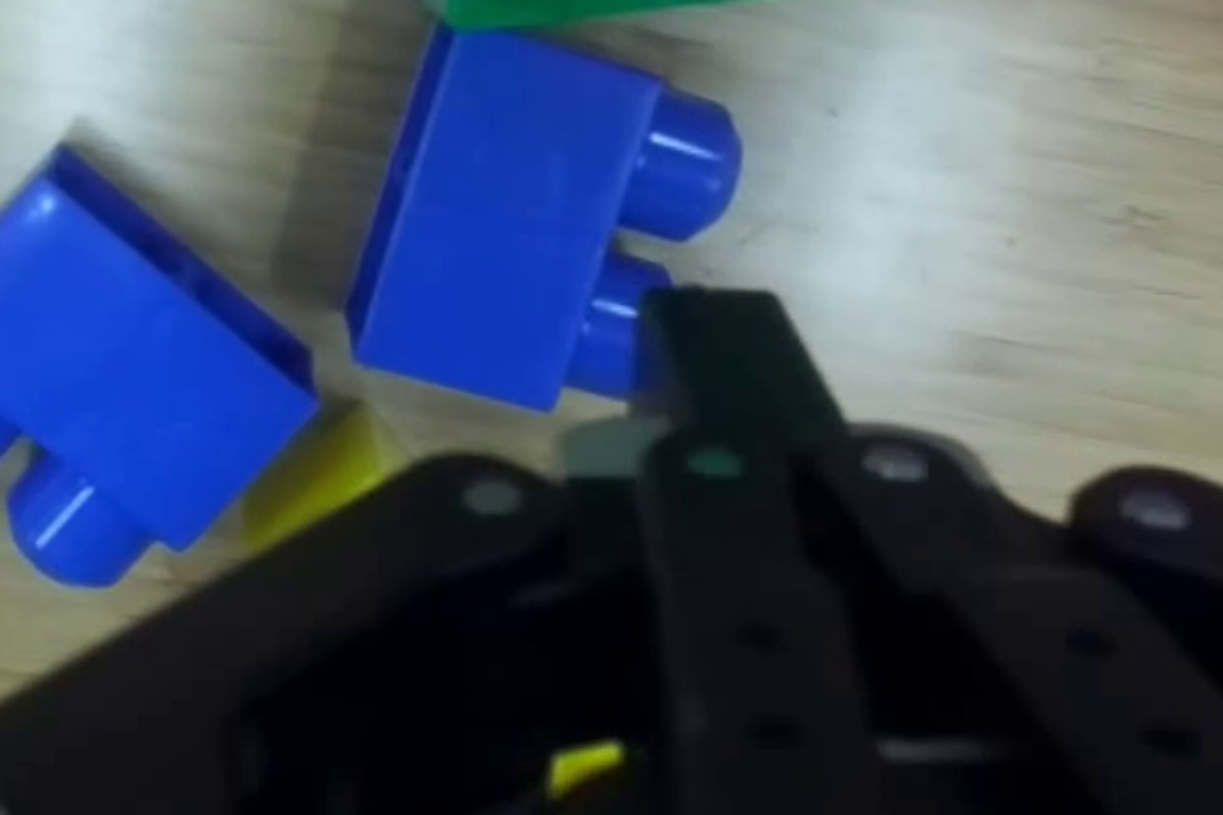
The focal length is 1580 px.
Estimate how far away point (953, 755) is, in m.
0.098
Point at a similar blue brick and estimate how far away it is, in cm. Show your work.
Position in the image: (557, 151)
Opposite edges: (493, 396), (597, 61)
Apparent size = sqrt((597 - 493)**2 + (396 - 61)**2) = 351 px
Actual size ~ 6.0 cm
Distance = focal length * actual size / apparent size = 1580 * 6.0 / 351 = 27.0 cm
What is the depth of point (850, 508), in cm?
12.3
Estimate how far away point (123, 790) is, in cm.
8.9
